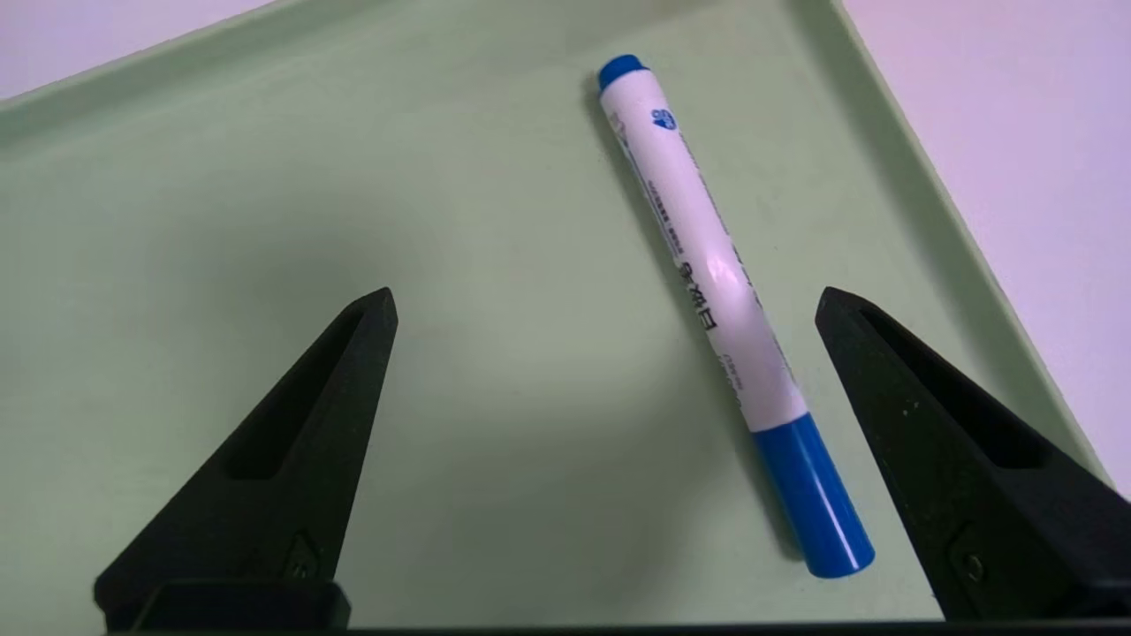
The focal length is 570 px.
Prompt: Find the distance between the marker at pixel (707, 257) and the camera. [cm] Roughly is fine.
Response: 15

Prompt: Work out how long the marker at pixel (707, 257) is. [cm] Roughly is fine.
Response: 14

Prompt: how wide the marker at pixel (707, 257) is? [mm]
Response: 15

